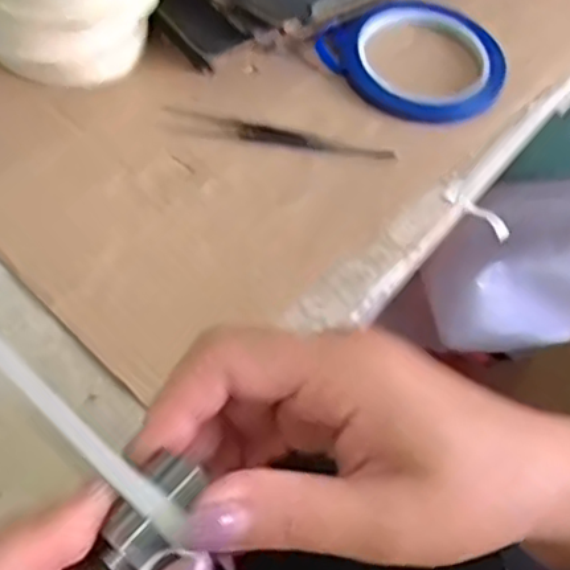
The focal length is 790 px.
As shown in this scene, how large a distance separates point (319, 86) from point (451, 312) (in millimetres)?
588

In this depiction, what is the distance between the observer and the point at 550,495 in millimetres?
239

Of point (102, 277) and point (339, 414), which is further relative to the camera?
point (102, 277)

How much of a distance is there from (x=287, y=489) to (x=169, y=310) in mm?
191

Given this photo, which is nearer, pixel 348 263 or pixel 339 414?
pixel 339 414

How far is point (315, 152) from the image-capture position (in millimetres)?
449

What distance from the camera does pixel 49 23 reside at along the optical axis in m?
0.410

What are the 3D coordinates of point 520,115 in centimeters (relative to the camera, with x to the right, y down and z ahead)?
(14.4, -10.4, 49.5)

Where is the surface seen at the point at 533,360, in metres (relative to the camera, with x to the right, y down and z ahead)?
(0.302, 0.092, 0.985)

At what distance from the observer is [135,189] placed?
427mm

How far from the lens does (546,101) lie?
51.1cm

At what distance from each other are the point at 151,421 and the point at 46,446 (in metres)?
0.143

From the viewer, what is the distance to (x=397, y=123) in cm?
46.9

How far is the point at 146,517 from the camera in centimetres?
20.4

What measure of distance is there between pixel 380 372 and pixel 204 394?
50 millimetres

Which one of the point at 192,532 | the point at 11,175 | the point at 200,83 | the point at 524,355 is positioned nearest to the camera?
the point at 192,532

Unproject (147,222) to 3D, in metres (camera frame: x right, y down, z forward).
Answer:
(-0.073, -0.033, 0.416)

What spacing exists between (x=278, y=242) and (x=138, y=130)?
4.26 inches

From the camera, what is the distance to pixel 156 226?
0.415 metres

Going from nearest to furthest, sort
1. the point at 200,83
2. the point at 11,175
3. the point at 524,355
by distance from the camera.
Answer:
1. the point at 11,175
2. the point at 200,83
3. the point at 524,355

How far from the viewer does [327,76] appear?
1.600 ft

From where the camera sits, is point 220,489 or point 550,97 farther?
point 550,97

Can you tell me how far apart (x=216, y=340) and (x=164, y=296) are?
0.551 ft
